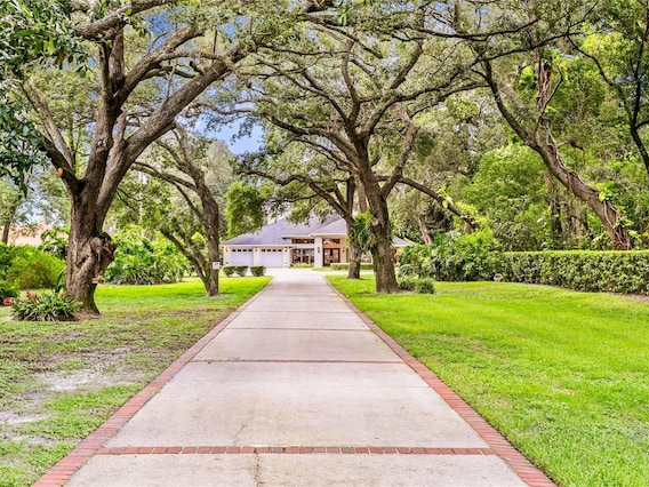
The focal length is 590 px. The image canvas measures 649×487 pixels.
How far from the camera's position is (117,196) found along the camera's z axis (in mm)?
20294

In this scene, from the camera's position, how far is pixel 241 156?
77.1 feet

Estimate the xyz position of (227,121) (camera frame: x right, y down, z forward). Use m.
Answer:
(-3.32, -4.18, 20.15)

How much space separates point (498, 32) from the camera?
10979 millimetres

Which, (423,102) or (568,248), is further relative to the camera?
(568,248)

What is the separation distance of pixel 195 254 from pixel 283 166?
6.07 meters

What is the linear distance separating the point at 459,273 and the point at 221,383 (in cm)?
2028

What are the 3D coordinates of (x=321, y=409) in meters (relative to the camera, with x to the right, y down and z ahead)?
(-0.03, 1.53, 5.38)

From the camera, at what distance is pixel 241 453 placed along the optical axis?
4174 mm

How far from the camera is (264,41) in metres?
10.9

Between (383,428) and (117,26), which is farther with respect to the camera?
(117,26)

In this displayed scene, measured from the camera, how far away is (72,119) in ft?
58.2

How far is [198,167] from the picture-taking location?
1966 centimetres

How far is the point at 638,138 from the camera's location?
17.2m

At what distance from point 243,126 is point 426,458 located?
18.2 m

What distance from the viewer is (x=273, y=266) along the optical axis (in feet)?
180

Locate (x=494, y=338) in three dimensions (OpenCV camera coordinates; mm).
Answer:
(2830, 1591, 9762)

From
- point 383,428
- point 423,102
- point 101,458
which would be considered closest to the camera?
point 101,458

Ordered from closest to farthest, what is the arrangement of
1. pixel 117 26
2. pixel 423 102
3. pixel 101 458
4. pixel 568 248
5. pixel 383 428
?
pixel 101 458 < pixel 383 428 < pixel 117 26 < pixel 423 102 < pixel 568 248

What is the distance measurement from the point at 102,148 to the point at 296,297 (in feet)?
28.3

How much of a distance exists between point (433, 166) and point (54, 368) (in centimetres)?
2513

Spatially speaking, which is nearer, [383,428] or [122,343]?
[383,428]

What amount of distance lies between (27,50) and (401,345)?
6.45 metres
